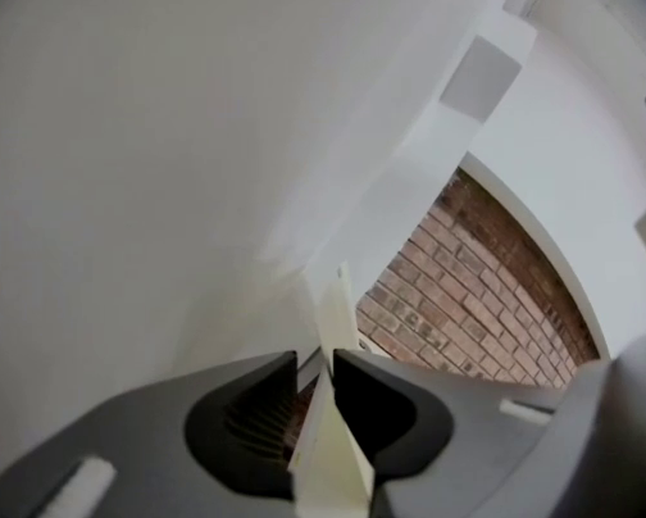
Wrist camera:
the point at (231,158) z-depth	0.094 metres
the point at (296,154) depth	0.141 metres
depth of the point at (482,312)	0.587 metres
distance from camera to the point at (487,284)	0.587 metres
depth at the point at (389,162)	0.440 metres
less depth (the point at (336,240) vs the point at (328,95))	the point at (328,95)
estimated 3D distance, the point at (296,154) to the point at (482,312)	0.803 metres
